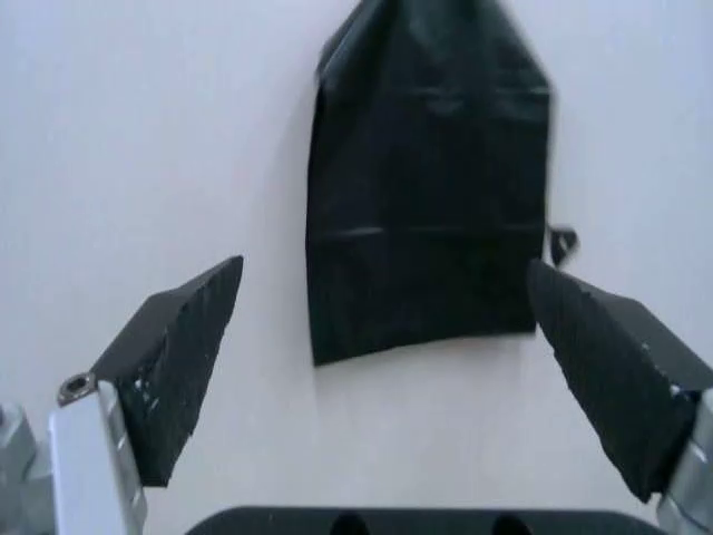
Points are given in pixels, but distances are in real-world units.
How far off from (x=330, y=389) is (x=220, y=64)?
12.79 inches

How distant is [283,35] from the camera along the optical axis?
390mm

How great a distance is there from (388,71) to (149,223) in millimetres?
290

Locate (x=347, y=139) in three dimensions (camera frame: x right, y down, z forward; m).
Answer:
(-0.009, -0.102, 0.373)

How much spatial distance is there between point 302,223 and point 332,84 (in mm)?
133

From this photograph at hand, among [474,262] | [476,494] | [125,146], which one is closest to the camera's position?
[125,146]

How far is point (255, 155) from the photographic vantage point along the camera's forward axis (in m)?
0.409

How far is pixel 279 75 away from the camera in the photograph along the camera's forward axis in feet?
1.303

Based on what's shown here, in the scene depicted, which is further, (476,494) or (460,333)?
(476,494)

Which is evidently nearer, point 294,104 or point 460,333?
point 294,104

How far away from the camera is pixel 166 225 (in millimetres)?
405

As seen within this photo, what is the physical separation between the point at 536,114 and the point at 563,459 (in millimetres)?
433

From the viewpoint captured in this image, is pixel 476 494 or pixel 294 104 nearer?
pixel 294 104

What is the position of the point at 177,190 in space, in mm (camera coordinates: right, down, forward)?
(-199, -68, 400)

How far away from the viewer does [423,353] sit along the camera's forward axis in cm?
50.7

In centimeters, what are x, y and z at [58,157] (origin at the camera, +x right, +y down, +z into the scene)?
(-31.0, -8.9, 37.1)

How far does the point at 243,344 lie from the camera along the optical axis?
1.479ft

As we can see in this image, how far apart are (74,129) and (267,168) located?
19.8 cm

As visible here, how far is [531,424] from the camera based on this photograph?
0.572 meters

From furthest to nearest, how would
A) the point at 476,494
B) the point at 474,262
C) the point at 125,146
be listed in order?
the point at 476,494 > the point at 474,262 > the point at 125,146

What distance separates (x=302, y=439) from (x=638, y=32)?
60.7 centimetres

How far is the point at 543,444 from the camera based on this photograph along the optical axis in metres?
0.585

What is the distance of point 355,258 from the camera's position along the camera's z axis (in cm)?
41.5
